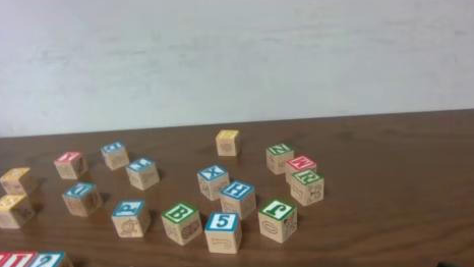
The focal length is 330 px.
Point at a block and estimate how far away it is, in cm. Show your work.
Pixel: (278, 214)
Edge pixels: (277, 199), (277, 242)
Span in pixels = 242 - 199 = 43 px
Real span: about 4.5 cm
Depth = focal length * real span / span in pixels = 330 * 4.5 / 43 = 34.5 cm
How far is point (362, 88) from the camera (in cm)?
57.6
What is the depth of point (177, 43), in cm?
54.8
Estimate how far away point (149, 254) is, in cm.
34.8
